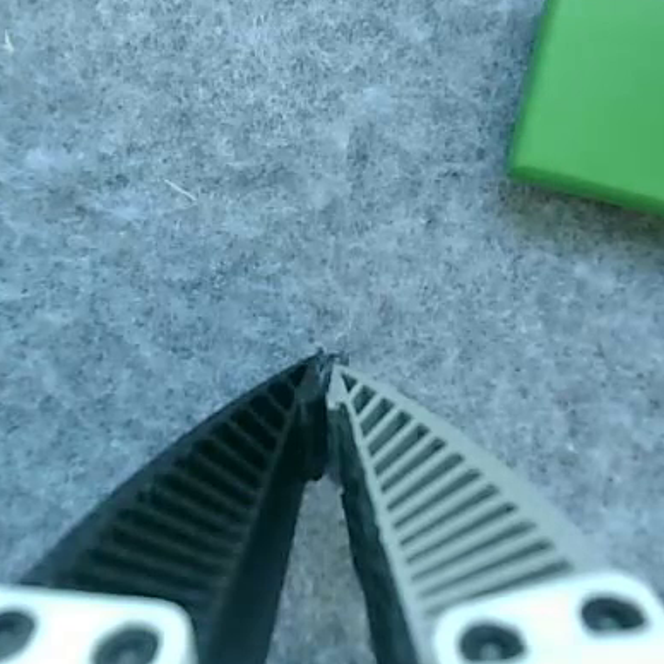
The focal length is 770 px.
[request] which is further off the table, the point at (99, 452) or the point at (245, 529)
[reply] the point at (245, 529)
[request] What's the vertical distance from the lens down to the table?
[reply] approx. 13 cm
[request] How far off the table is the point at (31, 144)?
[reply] approx. 0 cm
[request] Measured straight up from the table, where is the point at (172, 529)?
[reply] approx. 4 cm
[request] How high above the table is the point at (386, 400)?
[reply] approx. 2 cm
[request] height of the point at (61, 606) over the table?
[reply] approx. 6 cm
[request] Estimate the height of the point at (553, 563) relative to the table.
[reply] approx. 5 cm
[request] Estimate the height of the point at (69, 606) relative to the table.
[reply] approx. 6 cm
